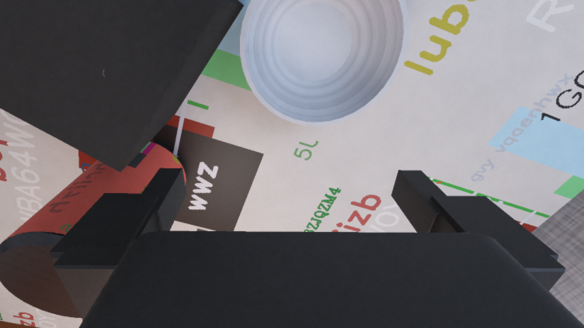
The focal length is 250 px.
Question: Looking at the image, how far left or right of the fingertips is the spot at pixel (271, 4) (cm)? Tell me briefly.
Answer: About 0.7 centimeters left.

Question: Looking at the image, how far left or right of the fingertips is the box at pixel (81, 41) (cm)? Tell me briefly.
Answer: About 8.4 centimeters left.

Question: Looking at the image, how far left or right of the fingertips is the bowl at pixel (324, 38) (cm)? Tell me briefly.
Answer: About 3.1 centimeters right.

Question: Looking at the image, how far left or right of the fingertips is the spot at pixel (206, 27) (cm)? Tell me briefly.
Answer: About 3.3 centimeters left.

